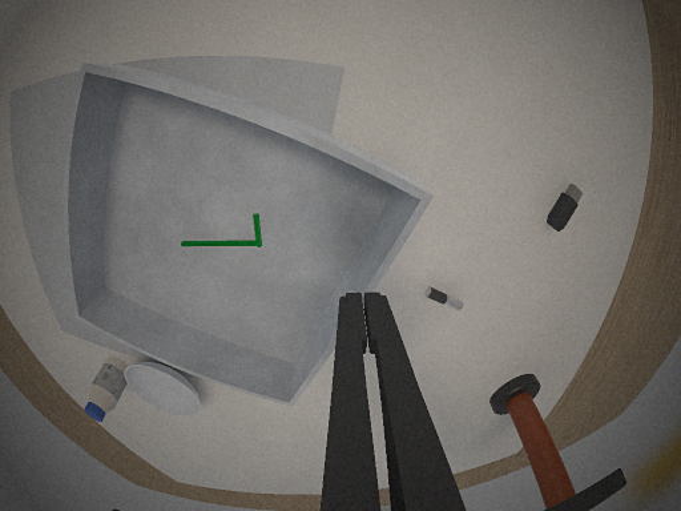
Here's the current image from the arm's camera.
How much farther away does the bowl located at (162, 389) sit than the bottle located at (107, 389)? Looks like 2.7 inches.
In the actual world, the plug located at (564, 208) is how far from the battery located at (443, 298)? They're about 5.9 inches apart.
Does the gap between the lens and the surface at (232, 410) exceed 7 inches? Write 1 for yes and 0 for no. 1
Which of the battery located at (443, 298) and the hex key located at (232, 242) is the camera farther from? The battery is more distant.
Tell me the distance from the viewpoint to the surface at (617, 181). Close to 8.3 inches.
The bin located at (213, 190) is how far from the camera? 8.1 inches, roughly.
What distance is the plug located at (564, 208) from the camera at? It's 8.3 inches away.
